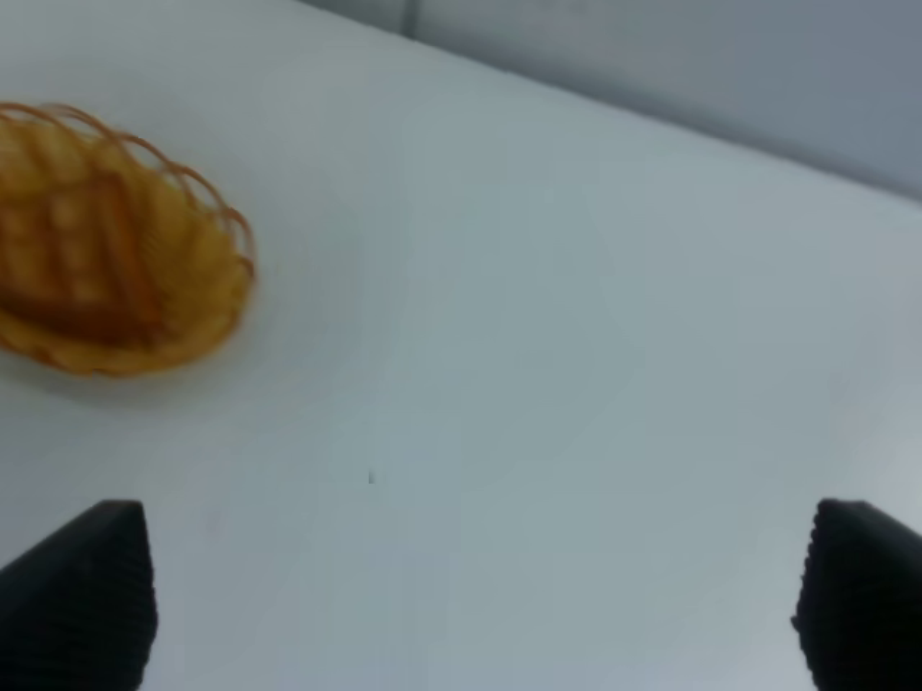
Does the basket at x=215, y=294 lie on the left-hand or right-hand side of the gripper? left
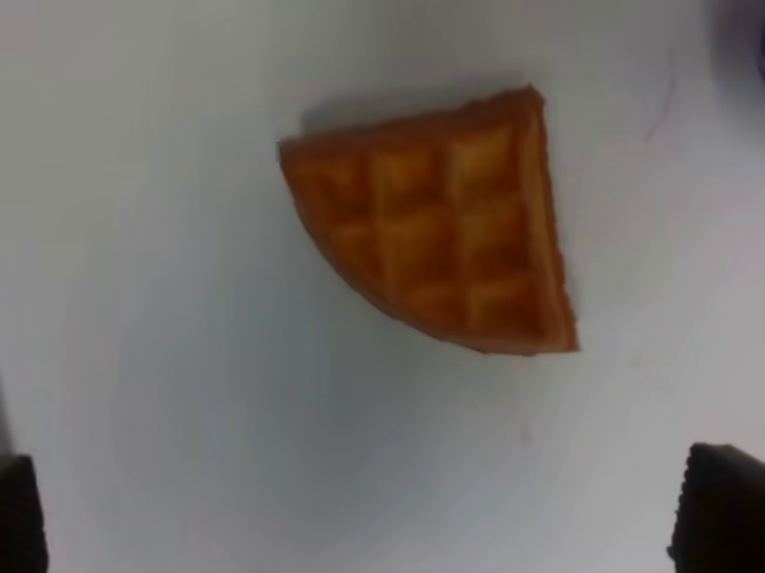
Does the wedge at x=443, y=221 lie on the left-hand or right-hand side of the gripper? right
